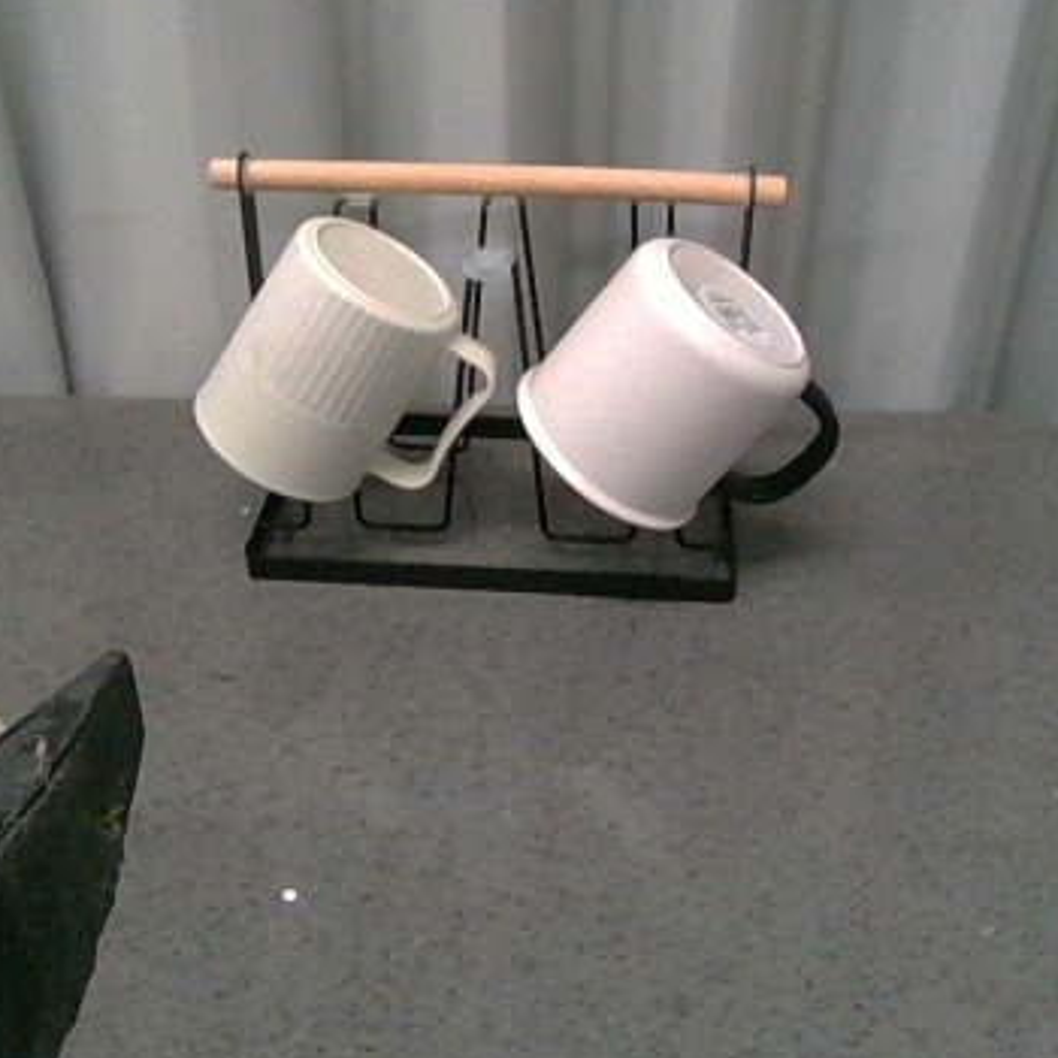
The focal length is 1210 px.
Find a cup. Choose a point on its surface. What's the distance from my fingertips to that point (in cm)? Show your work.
Where the fingertips would meet: pixel (607, 683), depth ≈ 10.0 cm
Cup: pixel (352, 321), depth ≈ 46.7 cm
Forward = object depth − fingertip depth = 46.7 − 10.0 = 36.7 cm
Right of the fingertips ≈ -7.0 cm
Down from the fingertips ≈ -5.8 cm
Distance = √(forward² + right² + down²) = √(36.7² + (-7.0)² + (-5.8)²) = 37.8 cm
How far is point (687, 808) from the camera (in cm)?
44.0
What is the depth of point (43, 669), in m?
0.504
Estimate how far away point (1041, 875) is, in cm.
41.4
